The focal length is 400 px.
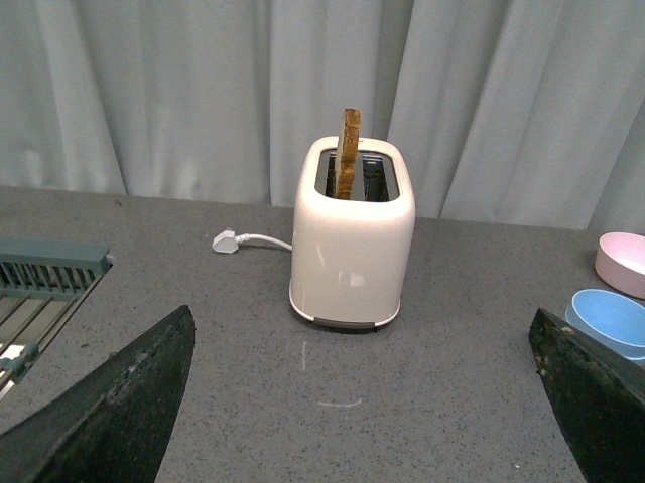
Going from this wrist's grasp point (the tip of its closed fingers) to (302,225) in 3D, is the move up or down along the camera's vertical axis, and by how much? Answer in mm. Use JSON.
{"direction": "up", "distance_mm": 43}

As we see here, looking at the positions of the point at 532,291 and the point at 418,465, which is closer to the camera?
the point at 418,465

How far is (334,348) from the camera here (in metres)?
0.458

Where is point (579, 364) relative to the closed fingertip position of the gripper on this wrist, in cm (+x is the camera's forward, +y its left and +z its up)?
(-2.1, -4.4, -0.3)

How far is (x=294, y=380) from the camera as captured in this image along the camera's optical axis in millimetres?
419

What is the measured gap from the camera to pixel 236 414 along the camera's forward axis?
38.3 centimetres

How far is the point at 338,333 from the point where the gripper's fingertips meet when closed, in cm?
38.4

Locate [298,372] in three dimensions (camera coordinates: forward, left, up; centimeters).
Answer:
(42.7, 2.4, -13.3)

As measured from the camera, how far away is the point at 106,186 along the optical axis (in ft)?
2.417

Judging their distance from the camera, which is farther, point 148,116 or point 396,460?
point 148,116

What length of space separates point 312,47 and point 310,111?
0.300ft

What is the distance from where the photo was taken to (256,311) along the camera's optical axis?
1.642ft

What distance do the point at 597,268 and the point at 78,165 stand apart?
0.886 metres

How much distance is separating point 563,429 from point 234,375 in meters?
0.375

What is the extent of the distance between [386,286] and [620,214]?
538 mm

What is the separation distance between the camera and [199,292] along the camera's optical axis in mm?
527

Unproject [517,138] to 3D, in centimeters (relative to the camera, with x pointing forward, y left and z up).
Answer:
(62.4, -30.5, 17.0)

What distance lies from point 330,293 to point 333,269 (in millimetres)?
33

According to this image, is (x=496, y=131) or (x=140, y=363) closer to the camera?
(x=140, y=363)

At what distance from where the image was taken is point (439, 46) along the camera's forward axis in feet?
1.861

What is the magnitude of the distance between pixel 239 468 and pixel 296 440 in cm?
5.5

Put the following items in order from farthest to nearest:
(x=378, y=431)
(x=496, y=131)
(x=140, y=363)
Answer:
(x=496, y=131), (x=378, y=431), (x=140, y=363)

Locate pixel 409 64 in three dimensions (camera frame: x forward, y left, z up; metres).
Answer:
(0.578, -0.127, 0.264)

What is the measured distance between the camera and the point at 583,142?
24.75 inches

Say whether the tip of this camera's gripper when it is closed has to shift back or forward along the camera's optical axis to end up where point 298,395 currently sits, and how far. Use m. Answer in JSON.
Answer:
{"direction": "forward", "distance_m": 0.303}

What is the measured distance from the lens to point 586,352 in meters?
0.080

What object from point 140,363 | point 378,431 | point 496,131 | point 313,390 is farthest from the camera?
point 496,131
